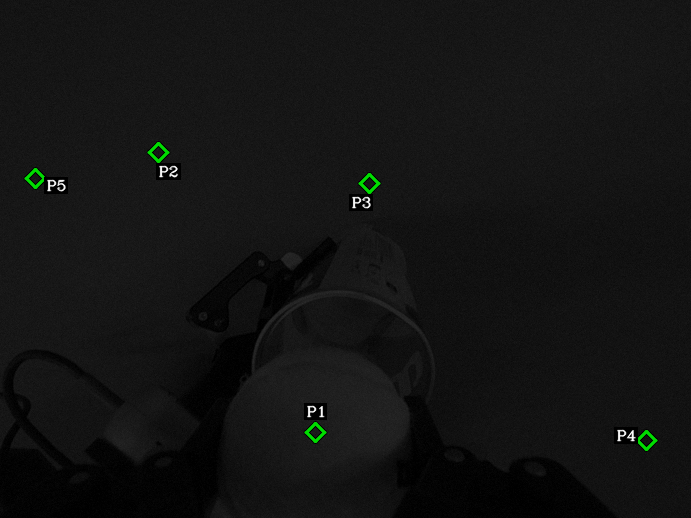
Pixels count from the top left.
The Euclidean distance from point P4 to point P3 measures 13.6 inches.
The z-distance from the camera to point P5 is 15.3 inches.
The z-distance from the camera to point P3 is 14.2 inches.
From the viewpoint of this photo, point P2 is 14.6 inches away.
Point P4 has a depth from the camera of 15.0 inches.
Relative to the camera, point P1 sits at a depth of 4.6 inches.
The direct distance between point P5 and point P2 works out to 5.0 inches.
